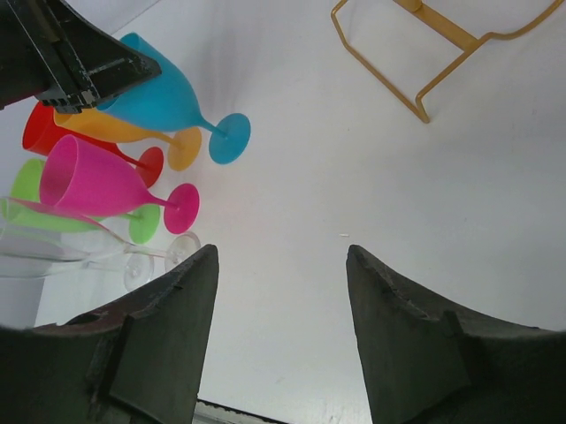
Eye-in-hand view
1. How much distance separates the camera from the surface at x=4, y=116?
71.7 cm
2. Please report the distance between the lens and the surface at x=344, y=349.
31.2 cm
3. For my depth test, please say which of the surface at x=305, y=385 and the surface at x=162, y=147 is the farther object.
The surface at x=162, y=147
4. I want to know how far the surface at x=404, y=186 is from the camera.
31.8 cm
